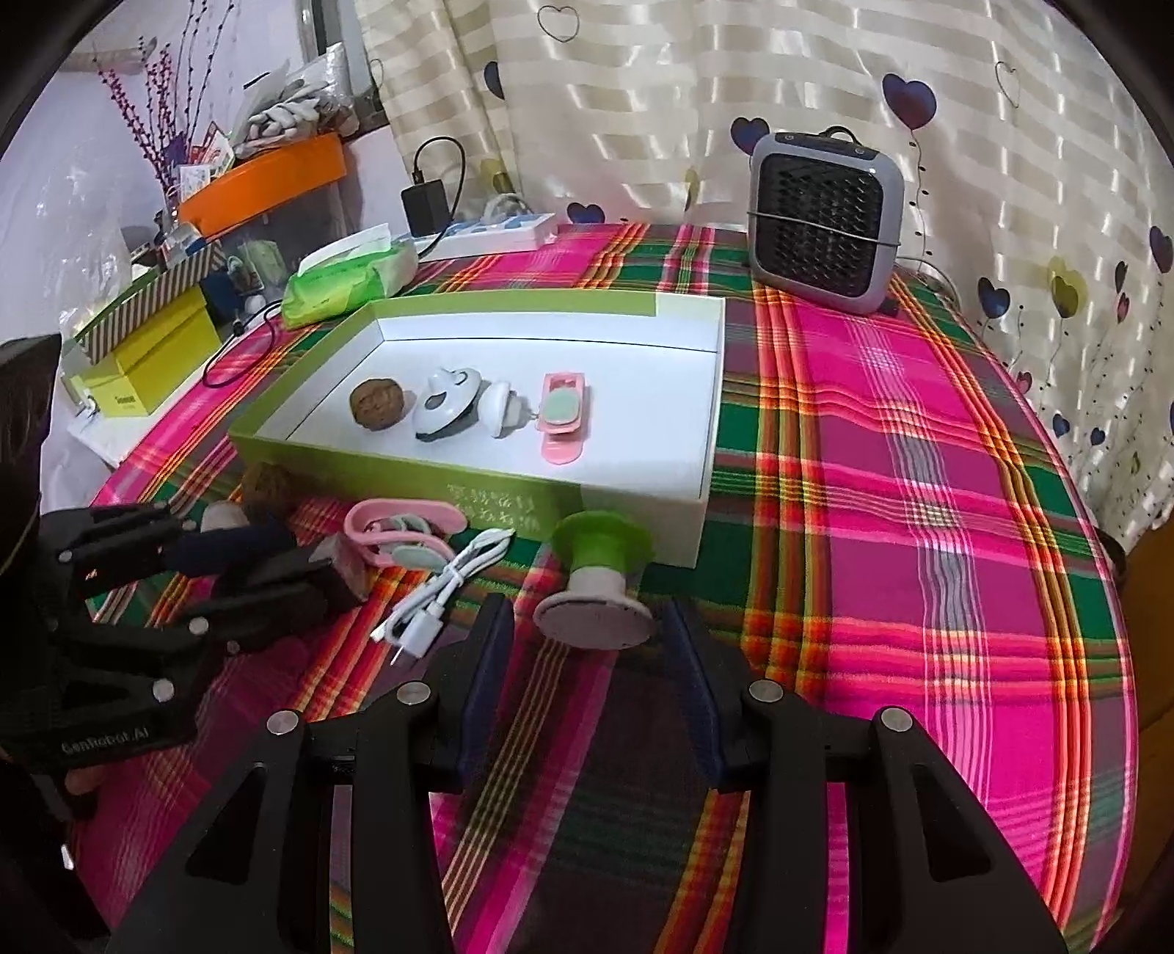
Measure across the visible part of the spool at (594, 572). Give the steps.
Actual size ~ 4.1 cm
Edge pixels: (594, 511), (594, 649)
Size in pixels = 649 - 511 = 138 px
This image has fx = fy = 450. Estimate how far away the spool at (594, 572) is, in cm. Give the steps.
Depth = focal length * actual size / size in pixels = 450 * 4.1 / 138 = 13.4 cm
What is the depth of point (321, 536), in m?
0.179
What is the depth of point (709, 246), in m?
0.398
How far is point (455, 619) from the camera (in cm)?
14.8
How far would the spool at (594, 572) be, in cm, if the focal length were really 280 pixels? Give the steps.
Depth = focal length * actual size / size in pixels = 280 * 4.1 / 138 = 8.3 cm
